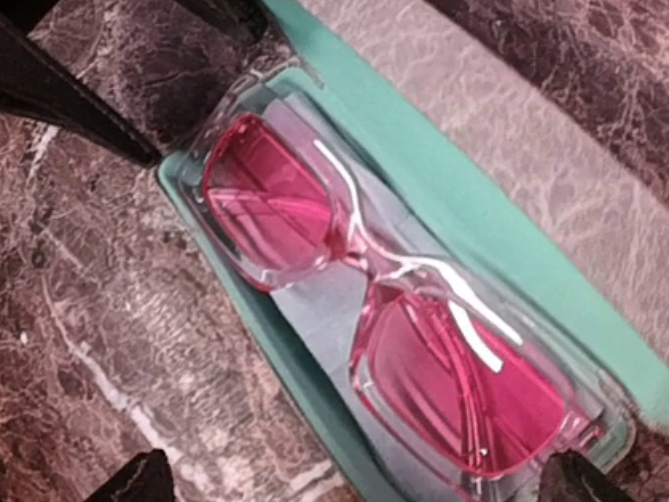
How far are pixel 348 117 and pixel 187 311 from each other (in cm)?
8.2

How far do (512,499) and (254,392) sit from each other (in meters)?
0.081

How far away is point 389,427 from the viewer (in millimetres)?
140

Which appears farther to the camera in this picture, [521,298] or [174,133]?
[174,133]

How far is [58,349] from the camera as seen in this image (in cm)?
18.6

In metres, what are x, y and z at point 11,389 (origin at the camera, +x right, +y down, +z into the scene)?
(-0.126, 0.056, 0.185)

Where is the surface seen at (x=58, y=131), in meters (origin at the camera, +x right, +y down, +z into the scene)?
(-0.127, -0.052, 0.224)

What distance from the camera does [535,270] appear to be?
12.3cm

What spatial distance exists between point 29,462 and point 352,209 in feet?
0.500

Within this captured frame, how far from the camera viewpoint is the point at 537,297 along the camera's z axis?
0.127 meters

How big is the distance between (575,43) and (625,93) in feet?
0.088

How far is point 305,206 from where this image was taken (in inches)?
6.01

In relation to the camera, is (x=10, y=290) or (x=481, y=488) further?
(x=10, y=290)

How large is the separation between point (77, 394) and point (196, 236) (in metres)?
0.075

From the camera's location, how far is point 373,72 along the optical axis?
0.093 m

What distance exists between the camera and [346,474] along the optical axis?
0.134 m

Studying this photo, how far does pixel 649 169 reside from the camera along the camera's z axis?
0.504 feet

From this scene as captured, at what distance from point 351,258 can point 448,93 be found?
0.066 metres

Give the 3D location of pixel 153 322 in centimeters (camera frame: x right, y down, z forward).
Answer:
(-6.2, 2.5, 17.9)

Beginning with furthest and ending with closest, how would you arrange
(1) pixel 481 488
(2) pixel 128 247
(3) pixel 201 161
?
(2) pixel 128 247
(3) pixel 201 161
(1) pixel 481 488

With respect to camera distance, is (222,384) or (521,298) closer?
(521,298)

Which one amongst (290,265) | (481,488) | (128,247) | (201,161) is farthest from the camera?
(128,247)

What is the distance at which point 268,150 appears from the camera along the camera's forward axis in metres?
0.161
